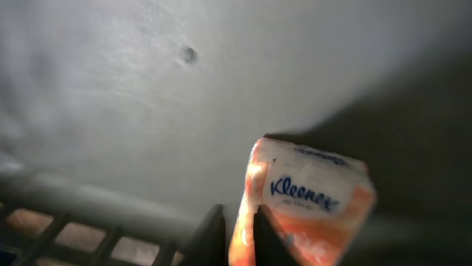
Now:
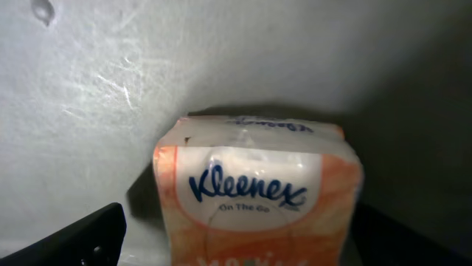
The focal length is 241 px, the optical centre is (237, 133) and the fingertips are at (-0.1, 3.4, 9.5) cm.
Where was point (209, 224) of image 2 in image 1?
[274, 208]
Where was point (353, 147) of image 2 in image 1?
[373, 181]
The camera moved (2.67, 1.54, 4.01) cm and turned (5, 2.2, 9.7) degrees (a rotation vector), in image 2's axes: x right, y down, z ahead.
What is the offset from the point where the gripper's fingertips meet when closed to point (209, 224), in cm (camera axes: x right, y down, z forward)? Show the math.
Match in image 1: (274, 208)
Lens distortion: small
With the camera's turn undone = (274, 208) rotated by (-5, -2.2, -9.7) degrees = (280, 224)
Parallax in x = 280 − 209 = 71 px
Pixels from centre = 280 − 237 = 43 px
Depth = (focal length × move right − pixels from centre × move ahead) ÷ parallax = (241 × 2.67 − 43 × 4.01) ÷ 71 = (643.47 − 172.43) ÷ 71 = 471.04 ÷ 71 = 6.6 cm
Right of the camera = (x − centre x) × depth ÷ focal length = (209 − 237) × 6.6 ÷ 241 = -0.8 cm
Down from the camera = (y − centre y) × depth ÷ focal length = (224 − 133) × 6.6 ÷ 241 = 2.5 cm
From the fingertips = (right, down, depth) − fingertips = (-0.8, 2.5, 6.6) − (-0.1, 3.4, 9.5) = (-0.7, -0.9, -2.9) cm
Between the fingers? no
